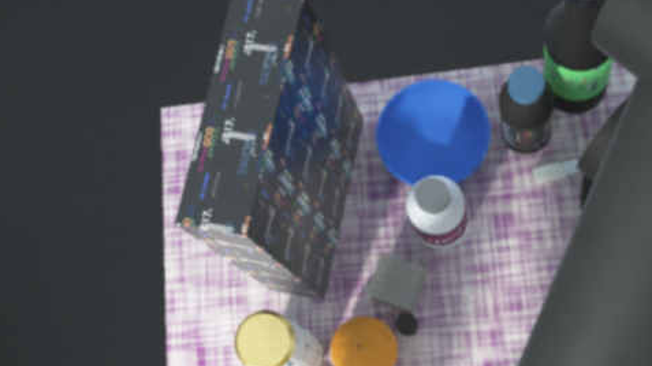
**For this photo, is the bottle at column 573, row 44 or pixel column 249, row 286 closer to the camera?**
the bottle at column 573, row 44

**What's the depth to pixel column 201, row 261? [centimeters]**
approx. 105.2 centimetres

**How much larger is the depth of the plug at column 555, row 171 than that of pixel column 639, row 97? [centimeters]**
approx. 41.3 centimetres

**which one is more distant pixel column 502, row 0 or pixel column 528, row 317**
pixel column 502, row 0

